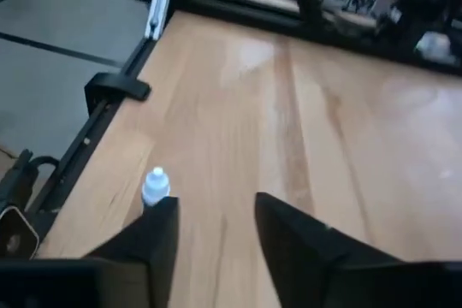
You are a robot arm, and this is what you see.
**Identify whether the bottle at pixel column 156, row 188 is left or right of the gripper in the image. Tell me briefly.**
I'd say left.

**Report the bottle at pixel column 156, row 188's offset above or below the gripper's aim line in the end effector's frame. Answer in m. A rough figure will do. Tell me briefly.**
The gripper should go 0.02m down.

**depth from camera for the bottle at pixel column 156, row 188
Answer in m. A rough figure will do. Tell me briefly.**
0.17m from the camera.

